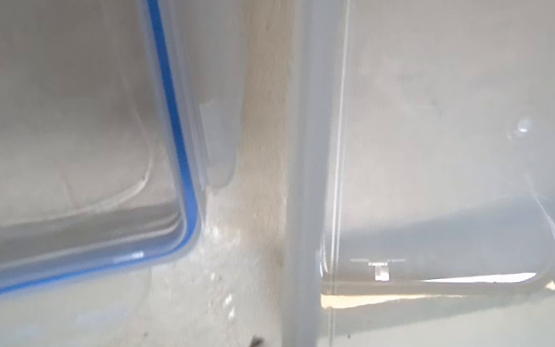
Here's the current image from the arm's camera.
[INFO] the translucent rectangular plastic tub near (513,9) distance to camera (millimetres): 122
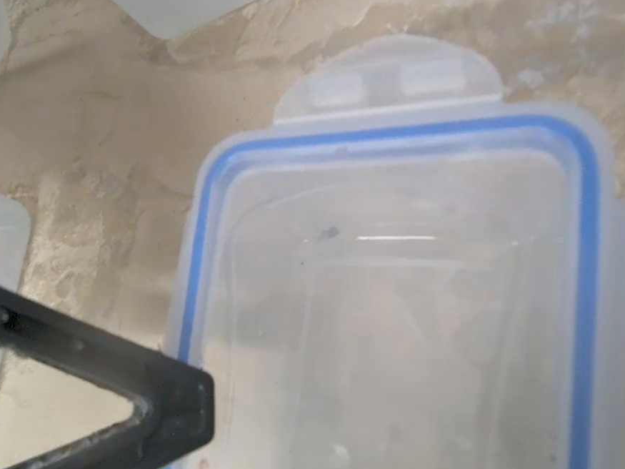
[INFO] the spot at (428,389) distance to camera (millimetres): 146
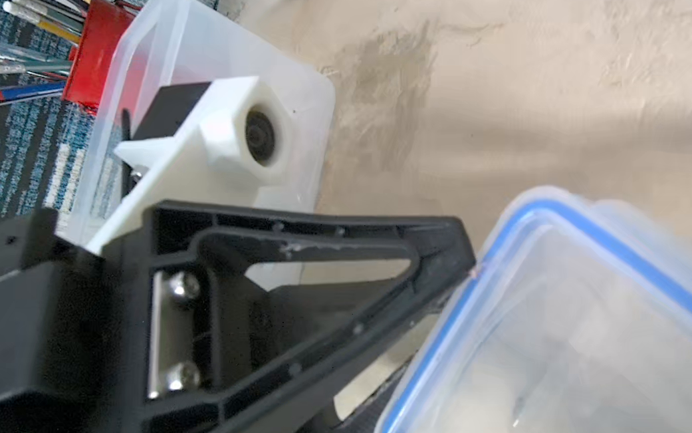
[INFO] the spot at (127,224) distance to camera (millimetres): 153
